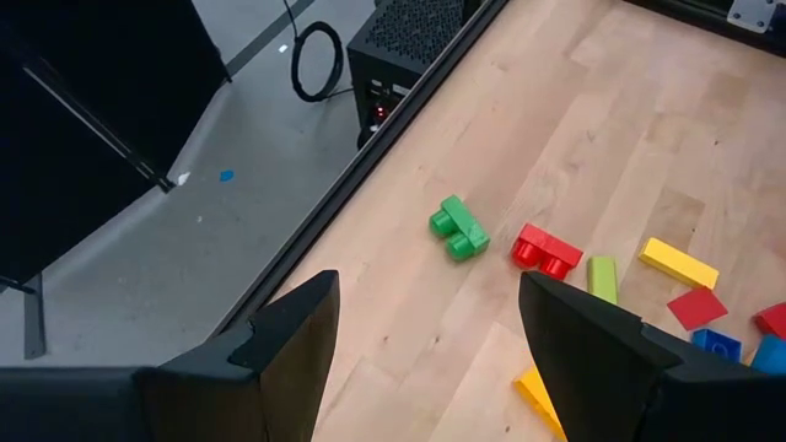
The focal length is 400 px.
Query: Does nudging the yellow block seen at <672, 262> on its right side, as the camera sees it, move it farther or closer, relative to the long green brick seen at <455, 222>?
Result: Closer.
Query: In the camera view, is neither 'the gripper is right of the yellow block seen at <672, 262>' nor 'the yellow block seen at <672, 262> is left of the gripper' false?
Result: No.
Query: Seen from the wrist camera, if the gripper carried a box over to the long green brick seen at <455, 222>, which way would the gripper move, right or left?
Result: Right.
